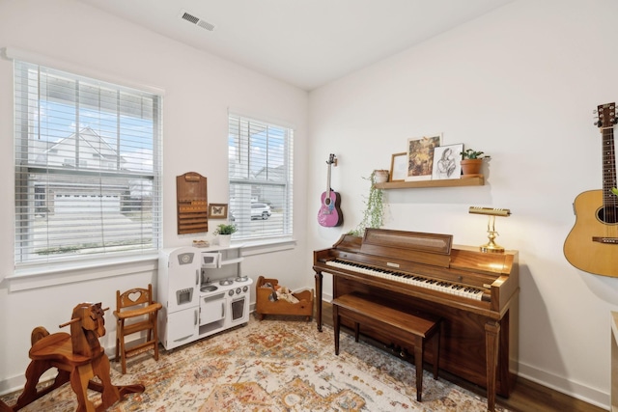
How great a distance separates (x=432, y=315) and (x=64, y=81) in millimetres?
3336

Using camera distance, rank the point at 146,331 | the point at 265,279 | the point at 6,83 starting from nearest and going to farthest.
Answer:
1. the point at 6,83
2. the point at 146,331
3. the point at 265,279

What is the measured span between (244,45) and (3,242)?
2499 mm

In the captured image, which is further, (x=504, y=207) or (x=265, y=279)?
(x=265, y=279)

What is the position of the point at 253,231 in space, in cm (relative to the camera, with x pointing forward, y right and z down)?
(331, -68, 31)

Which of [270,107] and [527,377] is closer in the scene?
[527,377]

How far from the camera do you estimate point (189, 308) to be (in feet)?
7.82

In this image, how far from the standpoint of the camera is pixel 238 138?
10.2 feet

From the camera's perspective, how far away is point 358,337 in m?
2.54

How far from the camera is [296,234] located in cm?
369

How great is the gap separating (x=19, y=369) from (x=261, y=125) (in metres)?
2.95

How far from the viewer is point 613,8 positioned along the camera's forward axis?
5.58 feet

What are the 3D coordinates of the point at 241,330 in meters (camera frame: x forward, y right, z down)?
(2.71, -0.68, 1.25)

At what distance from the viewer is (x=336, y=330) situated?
226 cm

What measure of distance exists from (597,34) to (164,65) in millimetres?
3338

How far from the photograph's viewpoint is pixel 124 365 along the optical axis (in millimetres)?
2023

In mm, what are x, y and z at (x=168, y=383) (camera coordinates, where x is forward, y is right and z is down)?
(1920, -1004, 1270)

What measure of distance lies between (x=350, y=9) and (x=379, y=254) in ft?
6.68

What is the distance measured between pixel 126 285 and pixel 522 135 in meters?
3.44

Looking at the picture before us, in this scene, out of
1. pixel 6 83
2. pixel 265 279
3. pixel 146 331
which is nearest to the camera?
pixel 6 83

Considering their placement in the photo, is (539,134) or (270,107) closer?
(539,134)

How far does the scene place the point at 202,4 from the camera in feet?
6.93

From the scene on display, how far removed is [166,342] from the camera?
2.28 meters
